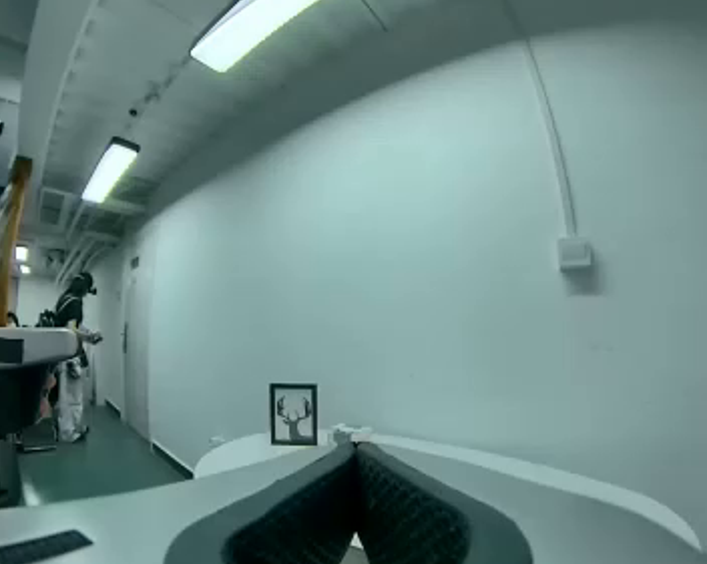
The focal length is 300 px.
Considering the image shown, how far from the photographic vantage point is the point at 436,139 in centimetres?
105.3

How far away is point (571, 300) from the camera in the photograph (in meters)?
0.733

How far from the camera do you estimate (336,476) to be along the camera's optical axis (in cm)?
9.1

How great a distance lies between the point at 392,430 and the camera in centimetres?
99.7

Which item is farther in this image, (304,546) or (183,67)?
(183,67)

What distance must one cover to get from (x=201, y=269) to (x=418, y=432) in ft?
5.659

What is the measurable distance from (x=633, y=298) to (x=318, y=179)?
4.223 feet

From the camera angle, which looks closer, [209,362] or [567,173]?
[567,173]

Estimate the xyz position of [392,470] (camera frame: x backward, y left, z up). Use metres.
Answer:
(-0.084, -0.012, -0.058)

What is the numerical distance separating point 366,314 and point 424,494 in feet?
3.485

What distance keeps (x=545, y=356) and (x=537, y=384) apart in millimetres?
84

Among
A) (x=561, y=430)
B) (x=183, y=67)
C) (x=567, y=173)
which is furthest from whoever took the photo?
(x=183, y=67)

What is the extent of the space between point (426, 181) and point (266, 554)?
1122 millimetres

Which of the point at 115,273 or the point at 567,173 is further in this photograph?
the point at 115,273

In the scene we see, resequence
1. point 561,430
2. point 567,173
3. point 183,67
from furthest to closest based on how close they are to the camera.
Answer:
point 183,67, point 567,173, point 561,430

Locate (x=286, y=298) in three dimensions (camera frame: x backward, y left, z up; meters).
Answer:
(-1.408, 0.315, -0.074)

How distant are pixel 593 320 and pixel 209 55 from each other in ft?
5.514

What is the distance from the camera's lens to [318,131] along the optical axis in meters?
1.446

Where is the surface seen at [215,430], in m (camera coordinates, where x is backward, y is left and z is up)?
(-1.663, 0.852, -0.904)

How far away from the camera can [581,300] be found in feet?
2.351

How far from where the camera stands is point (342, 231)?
49.50 inches

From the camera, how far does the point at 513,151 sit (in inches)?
34.65

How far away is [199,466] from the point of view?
0.695 metres
